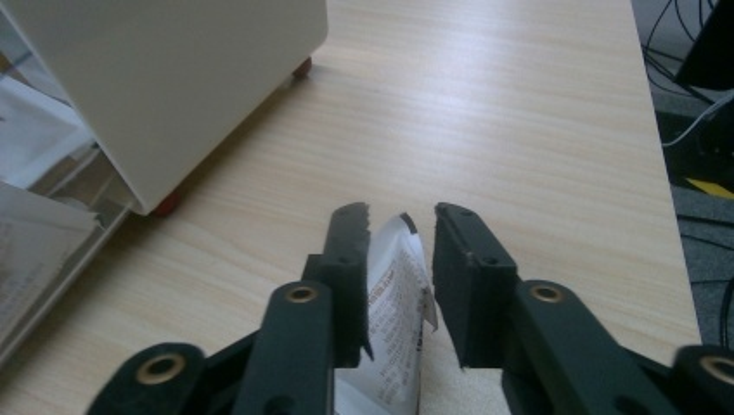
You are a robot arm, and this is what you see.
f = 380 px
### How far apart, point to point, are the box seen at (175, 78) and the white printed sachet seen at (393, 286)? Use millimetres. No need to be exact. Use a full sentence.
The straight-line distance between the box seen at (175, 78) and the white printed sachet seen at (393, 286) is 107 millimetres.

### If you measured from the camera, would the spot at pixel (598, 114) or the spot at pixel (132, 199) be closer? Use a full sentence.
Between the spot at pixel (598, 114) and the spot at pixel (132, 199), the one that comes first in depth is the spot at pixel (132, 199).

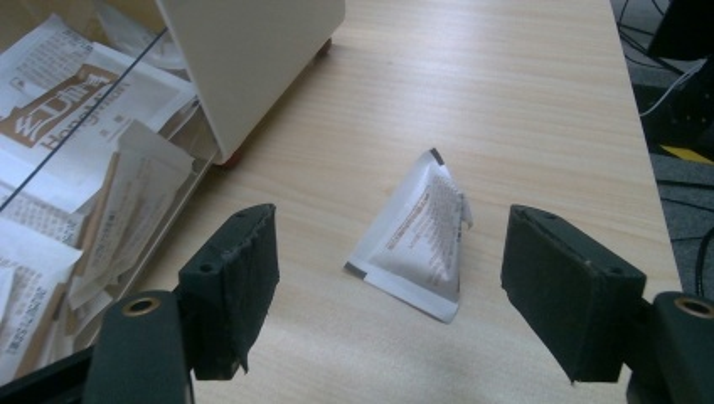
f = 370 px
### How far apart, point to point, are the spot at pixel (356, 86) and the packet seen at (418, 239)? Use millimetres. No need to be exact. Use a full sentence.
The straight-line distance between the spot at pixel (356, 86) and the packet seen at (418, 239) is 128 millimetres.

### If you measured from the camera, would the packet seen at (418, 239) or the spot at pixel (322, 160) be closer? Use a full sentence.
Between the packet seen at (418, 239) and the spot at pixel (322, 160), the one that comes first in depth is the packet seen at (418, 239).

